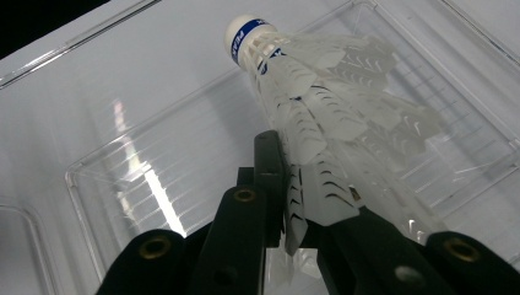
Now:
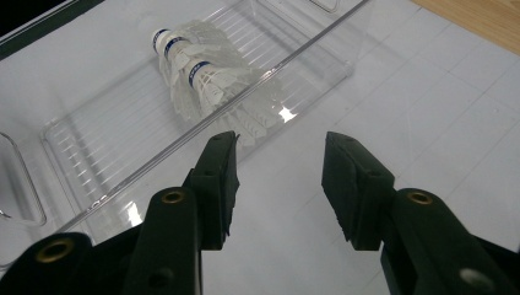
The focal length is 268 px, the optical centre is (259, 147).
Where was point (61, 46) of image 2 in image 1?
[97, 39]
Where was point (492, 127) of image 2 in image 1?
out of view
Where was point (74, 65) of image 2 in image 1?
[112, 73]
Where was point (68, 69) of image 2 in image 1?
[104, 78]
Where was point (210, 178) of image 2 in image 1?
on the gripper
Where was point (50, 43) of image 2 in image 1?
[83, 33]
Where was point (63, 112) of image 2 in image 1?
[96, 145]
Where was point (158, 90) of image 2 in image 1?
[228, 137]
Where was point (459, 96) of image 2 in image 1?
out of view
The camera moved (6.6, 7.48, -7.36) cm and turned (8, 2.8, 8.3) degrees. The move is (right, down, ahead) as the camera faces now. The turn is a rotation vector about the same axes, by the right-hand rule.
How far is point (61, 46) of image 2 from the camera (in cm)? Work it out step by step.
Same point in image 1: (97, 39)
Lens distortion: small
Without the rotation = (97, 39) rotated by (-8, -2.8, -8.3) degrees = (74, 102)
Disparity in y = 102 - 46 = 56 px
Pixels from centre = 102 - 147 = -45 px
Depth = (focal length * move down - pixels from centre * move ahead) / disparity = (268 * 7.48 - (-45) * (-7.36)) / 56 = (2004.64 - 331.2) / 56 = 1673.44 / 56 = 29.9 cm
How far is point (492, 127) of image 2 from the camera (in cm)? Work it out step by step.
Same point in image 1: out of view, so can't triangulate
Depth by eye: about 19.5 cm
